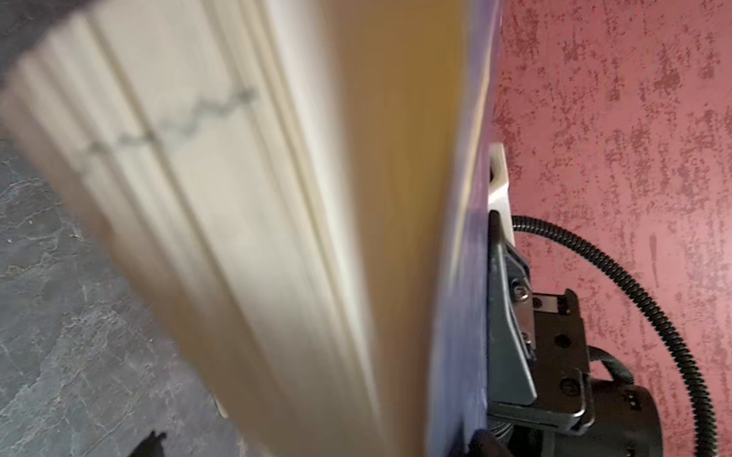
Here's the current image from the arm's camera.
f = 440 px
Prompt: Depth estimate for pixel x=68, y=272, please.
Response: about 29.6 cm

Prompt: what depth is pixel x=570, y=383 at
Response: about 21.0 cm

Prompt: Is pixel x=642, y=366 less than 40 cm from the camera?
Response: nope

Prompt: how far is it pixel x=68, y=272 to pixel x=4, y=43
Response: about 15.4 cm

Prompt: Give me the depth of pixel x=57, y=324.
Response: about 28.6 cm

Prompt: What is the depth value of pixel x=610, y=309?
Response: about 62.2 cm

